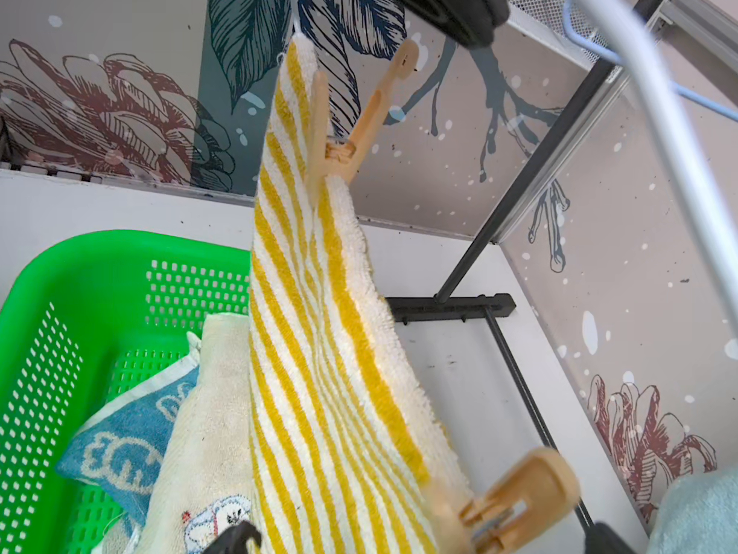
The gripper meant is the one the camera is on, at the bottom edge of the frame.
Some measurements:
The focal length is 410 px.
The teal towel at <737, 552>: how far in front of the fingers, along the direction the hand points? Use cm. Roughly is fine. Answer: roughly 15 cm
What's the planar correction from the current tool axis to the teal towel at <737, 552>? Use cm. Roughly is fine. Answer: right 25 cm, down 21 cm
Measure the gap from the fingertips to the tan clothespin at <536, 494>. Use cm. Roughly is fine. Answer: roughly 3 cm
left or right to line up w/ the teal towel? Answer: right
